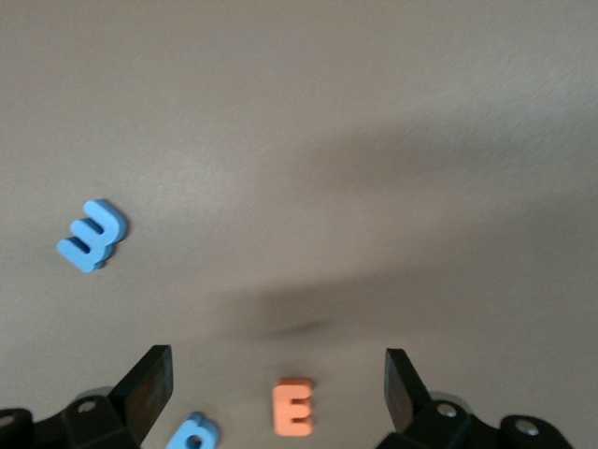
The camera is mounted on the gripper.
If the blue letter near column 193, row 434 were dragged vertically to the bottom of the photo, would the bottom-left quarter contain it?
Yes.
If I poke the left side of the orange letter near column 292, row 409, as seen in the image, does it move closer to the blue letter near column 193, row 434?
No.
